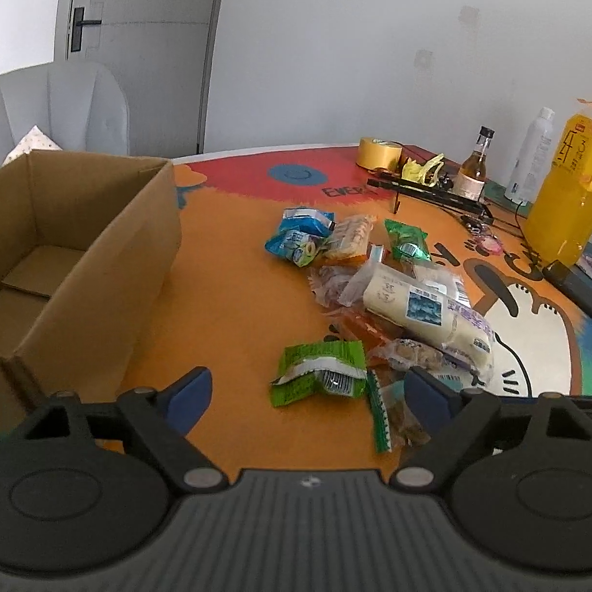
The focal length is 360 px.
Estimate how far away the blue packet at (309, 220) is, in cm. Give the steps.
Actual span ~ 5.8 cm
Endpoints: (281, 218), (334, 223)
Span in pixels = sqrt((334 - 281)**2 + (223 - 218)**2) = 53 px
Depth = focal length * actual span / span in pixels = 360 * 5.8 / 53 = 39.4 cm
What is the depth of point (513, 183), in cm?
70.1
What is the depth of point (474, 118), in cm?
82.7
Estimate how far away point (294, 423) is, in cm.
21.4
